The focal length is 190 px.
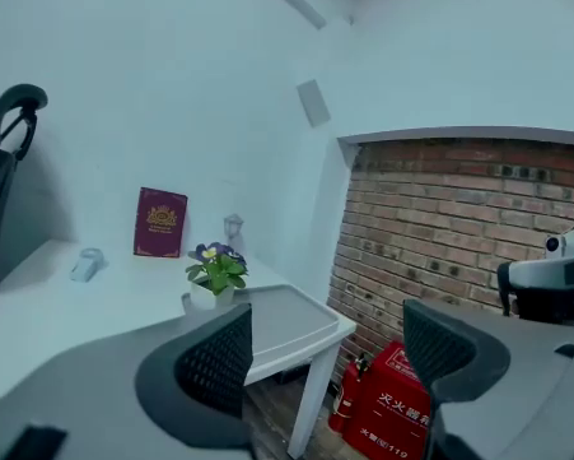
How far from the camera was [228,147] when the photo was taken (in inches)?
29.24

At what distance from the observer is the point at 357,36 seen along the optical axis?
783 millimetres

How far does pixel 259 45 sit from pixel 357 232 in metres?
1.016

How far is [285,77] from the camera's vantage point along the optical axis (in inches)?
30.74

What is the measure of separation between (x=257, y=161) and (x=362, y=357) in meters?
0.969

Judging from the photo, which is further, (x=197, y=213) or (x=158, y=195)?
(x=197, y=213)

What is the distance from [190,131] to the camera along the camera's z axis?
25.45 inches

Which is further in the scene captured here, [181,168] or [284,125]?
[284,125]

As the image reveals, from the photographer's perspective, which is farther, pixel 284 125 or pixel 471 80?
pixel 284 125

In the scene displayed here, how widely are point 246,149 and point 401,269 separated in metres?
0.829

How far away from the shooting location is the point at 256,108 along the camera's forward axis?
2.484 feet

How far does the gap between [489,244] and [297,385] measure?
1256 millimetres

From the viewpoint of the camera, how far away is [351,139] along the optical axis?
32.61 inches

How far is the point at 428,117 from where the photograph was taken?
19.84 inches

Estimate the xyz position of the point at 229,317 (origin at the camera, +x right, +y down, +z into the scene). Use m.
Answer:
(-0.024, 0.035, 0.076)

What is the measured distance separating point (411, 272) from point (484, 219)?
0.349m

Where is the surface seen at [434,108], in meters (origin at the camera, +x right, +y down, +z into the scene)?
(0.519, -0.442, 0.482)

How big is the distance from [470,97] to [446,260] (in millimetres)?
613

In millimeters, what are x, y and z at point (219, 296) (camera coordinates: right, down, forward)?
(-130, 125, 362)

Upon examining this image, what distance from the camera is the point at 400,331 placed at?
678 mm

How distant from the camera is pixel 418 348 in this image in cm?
6.4
